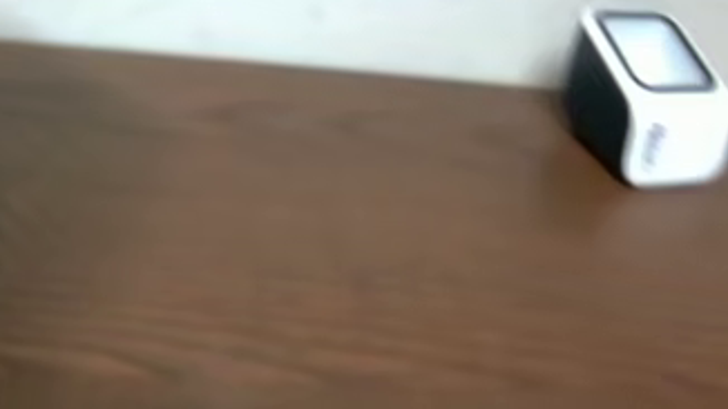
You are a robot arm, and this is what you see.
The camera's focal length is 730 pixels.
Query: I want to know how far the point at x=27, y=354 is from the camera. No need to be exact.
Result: The point at x=27, y=354 appears at a camera distance of 31 cm.
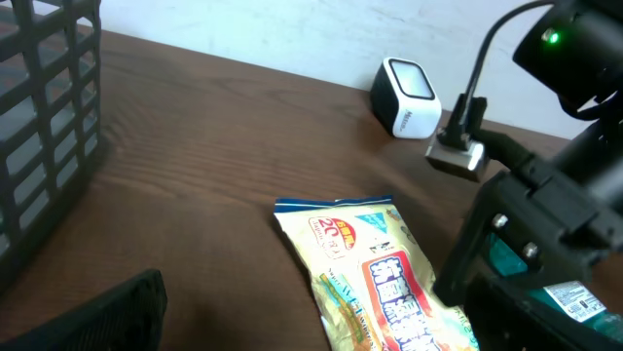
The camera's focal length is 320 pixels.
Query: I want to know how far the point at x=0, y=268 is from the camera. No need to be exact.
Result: The point at x=0, y=268 appears at a camera distance of 18 cm.
